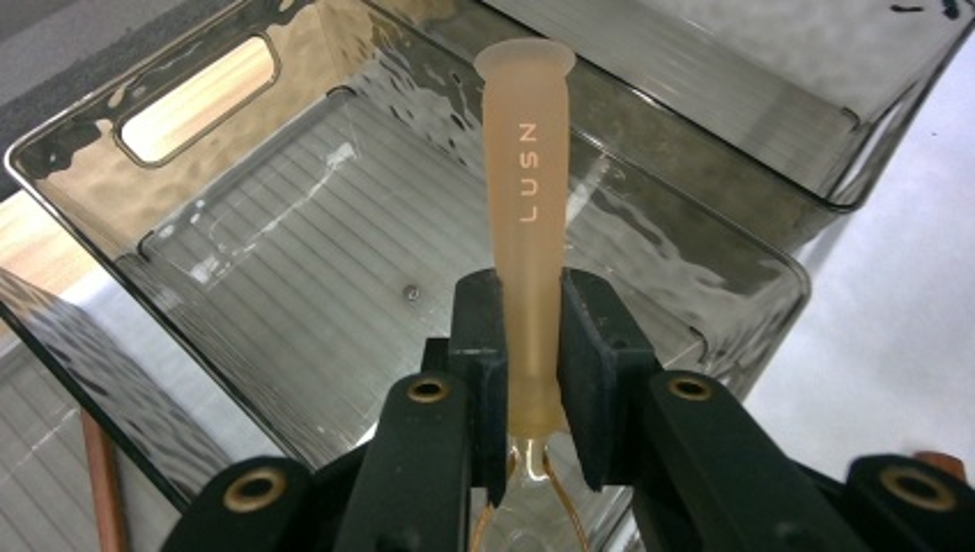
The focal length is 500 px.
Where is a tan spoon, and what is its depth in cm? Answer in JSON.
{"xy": [523, 65], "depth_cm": 8.4}
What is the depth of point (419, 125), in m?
0.280
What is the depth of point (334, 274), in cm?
24.9
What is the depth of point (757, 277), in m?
0.185
